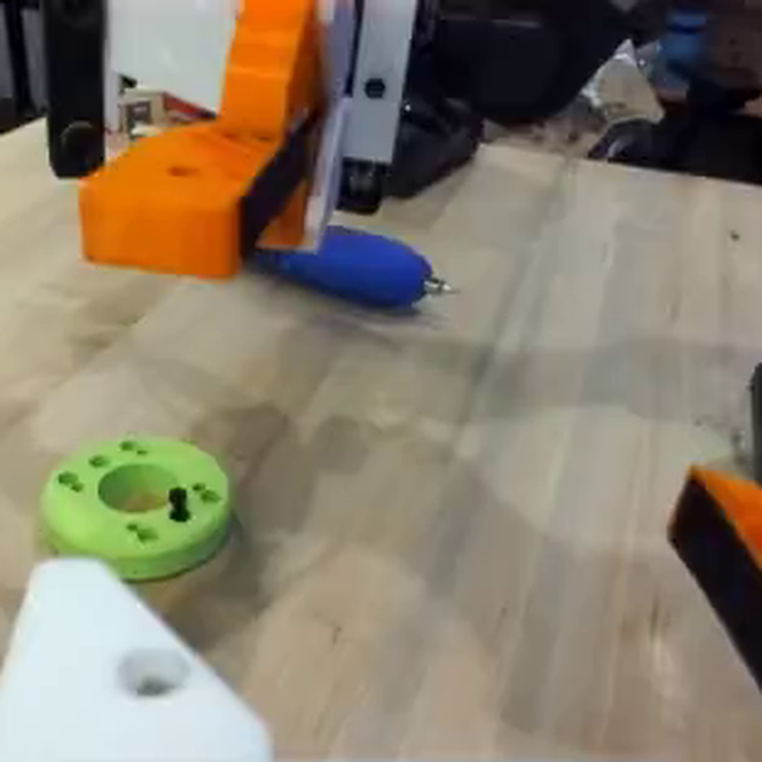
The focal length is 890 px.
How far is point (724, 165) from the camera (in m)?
1.622
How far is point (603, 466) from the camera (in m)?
0.480
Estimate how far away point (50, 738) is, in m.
0.131
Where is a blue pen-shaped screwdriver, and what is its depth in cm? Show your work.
Location: (346, 265)
Edge pixels: (338, 297), (359, 231)
Span in the image = sqrt((359 - 338)^2 + (297 - 231)^2) = 69 px
Physical span ≈ 4.6 cm
Depth = focal length * physical span / span in the image = 890 * 4.6 / 69 = 59.3 cm
